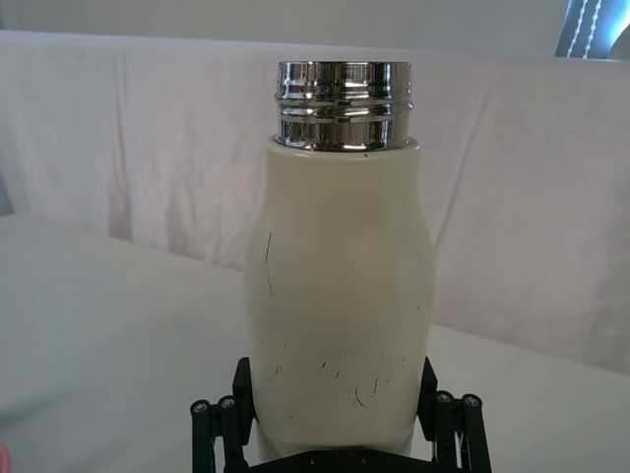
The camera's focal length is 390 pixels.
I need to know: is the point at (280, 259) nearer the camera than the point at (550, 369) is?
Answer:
Yes
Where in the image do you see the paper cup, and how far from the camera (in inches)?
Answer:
Not in frame
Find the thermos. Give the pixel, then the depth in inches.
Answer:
(341, 296), 4.6 in
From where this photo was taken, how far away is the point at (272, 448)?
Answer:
5.9 in
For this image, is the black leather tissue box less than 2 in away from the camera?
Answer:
No black leather tissue box visible
